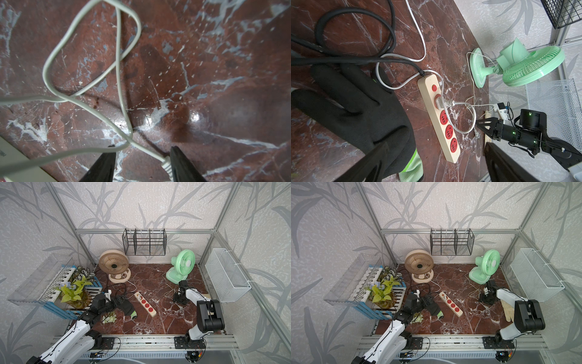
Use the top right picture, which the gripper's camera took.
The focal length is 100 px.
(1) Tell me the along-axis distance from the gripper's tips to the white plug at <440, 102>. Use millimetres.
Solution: Roughly 141mm
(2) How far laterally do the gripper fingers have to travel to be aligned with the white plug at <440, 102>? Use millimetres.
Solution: 12mm right
